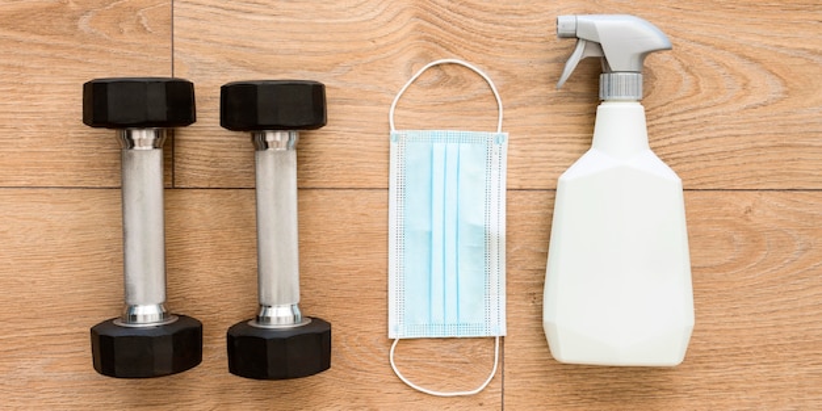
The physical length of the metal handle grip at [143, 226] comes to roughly 15.4 cm.
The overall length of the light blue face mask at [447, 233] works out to 28.5 cm.
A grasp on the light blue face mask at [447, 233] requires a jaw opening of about 9.8 cm.
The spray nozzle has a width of 7.5 cm.
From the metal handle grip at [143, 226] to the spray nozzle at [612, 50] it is 40.3 cm.
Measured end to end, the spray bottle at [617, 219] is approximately 28.3 cm.
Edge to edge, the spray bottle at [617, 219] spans 10.5 cm.
